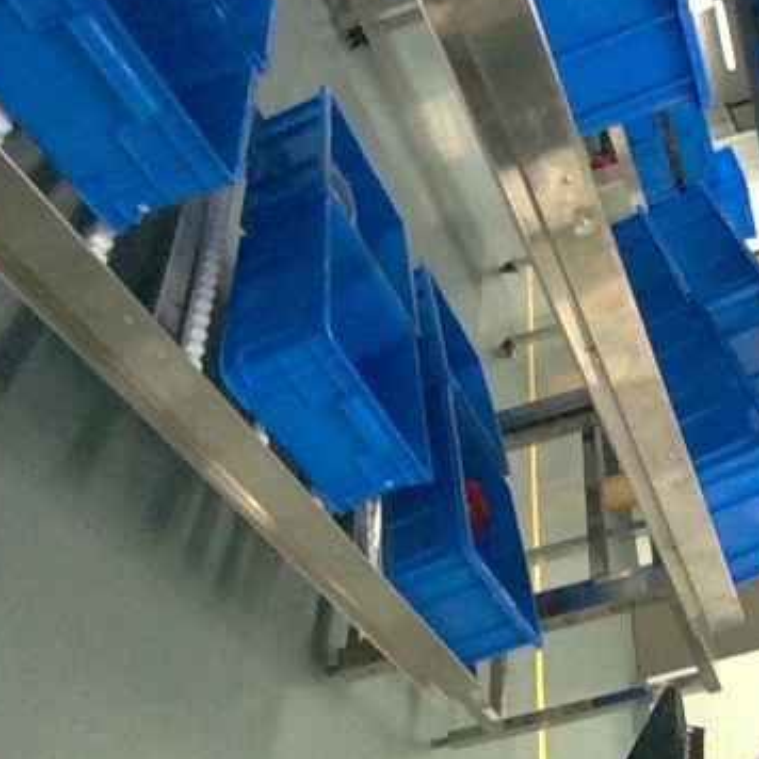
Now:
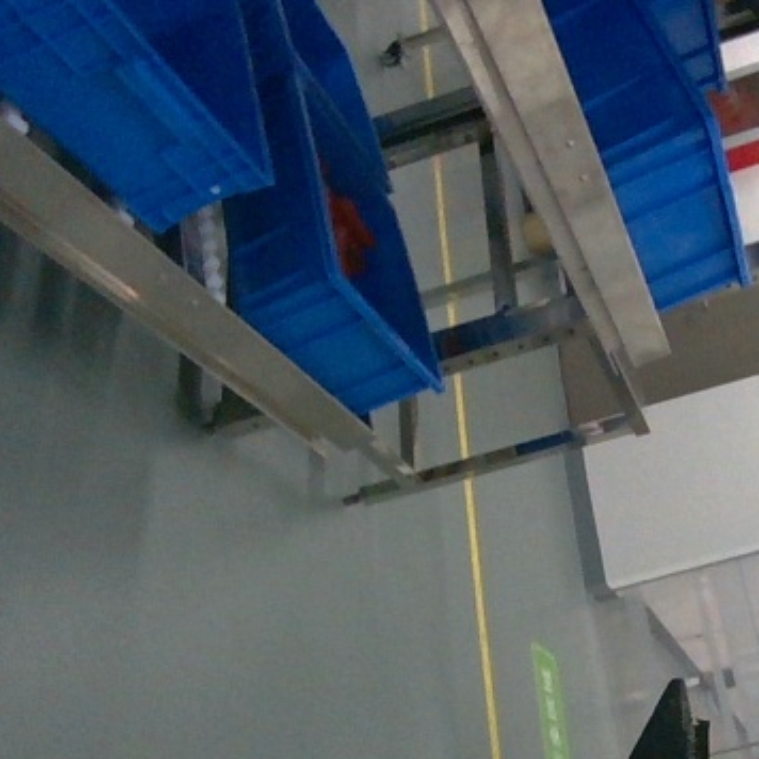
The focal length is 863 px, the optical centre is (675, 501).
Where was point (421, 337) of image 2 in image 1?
[526, 600]
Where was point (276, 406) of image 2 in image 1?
[401, 655]
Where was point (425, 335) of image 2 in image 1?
[530, 598]
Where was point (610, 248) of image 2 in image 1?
[696, 532]
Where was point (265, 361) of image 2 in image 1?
[400, 616]
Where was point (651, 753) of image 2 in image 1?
on the gripper
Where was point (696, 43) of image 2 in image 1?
out of view
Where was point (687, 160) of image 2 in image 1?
out of view
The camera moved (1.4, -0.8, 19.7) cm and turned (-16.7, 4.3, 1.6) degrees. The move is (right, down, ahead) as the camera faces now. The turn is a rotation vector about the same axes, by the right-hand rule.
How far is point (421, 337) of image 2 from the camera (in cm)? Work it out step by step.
In image 1: (526, 600)
Lens distortion: small
Without the rotation = (526, 600) rotated by (16.7, -4.3, -1.6) degrees = (456, 351)
Disparity in x = 456 - 421 = 35 px
Pixels from centre = 456 - 675 = -219 px
Depth = (focal length * move right - pixels from centre * move ahead) / disparity = (863 * 1.4 - (-219) * 19.7) / 35 = (1208.2 - (-4314.3)) / 35 = 5522.5 / 35 = 157.8 cm
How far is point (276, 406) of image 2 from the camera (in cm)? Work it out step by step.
In image 1: (401, 655)
Lens distortion: small
Without the rotation = (401, 655) rotated by (16.7, -4.3, -1.6) degrees = (332, 411)
Disparity in x = 332 - 276 = 56 px
Pixels from centre = 332 - 675 = -343 px
Depth = (focal length * move right - pixels from centre * move ahead) / disparity = (863 * 1.4 - (-343) * 19.7) / 56 = (1208.2 - (-6757.1)) / 56 = 7965.3 / 56 = 142.2 cm
